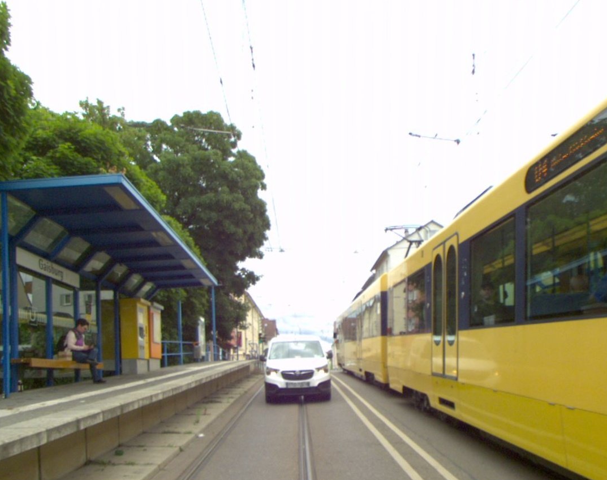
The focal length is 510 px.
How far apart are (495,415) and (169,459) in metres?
4.51

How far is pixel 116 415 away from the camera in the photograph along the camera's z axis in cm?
569

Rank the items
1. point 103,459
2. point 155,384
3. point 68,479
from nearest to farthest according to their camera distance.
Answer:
point 68,479 < point 103,459 < point 155,384

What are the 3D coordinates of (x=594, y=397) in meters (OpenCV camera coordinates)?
(2.17, 1.16, 3.70)

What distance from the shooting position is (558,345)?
428cm

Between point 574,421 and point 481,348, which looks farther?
point 481,348

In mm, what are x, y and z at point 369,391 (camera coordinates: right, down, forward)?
(2219, 5027, 16578)

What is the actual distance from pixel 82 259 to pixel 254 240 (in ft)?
74.5

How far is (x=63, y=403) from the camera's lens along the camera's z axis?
7.43 meters

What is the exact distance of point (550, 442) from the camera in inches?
167

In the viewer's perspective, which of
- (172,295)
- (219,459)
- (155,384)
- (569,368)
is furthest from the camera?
(172,295)

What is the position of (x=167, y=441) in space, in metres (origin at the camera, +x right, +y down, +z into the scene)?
(-2.33, 3.39, 8.25)

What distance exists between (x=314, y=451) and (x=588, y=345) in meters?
4.96

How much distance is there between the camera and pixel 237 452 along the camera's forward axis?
25.2ft

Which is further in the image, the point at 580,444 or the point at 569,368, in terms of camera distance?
the point at 569,368

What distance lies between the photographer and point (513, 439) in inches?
201

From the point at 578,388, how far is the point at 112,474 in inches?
216

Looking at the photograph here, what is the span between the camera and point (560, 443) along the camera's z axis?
4.10 metres

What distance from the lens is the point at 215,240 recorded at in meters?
28.6

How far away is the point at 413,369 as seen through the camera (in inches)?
379

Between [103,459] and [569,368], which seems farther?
[103,459]

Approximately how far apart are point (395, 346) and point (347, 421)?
2.10 metres

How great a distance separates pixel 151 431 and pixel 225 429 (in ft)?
5.54
